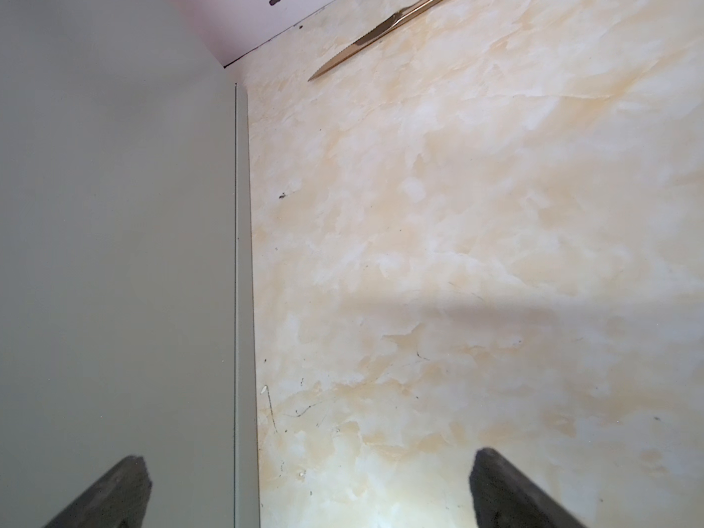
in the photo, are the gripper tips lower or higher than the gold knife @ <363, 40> lower
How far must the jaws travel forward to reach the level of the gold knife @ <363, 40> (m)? 0.371 meters
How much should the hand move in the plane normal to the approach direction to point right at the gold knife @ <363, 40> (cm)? 6.5 centimeters right, then 13.9 centimeters up
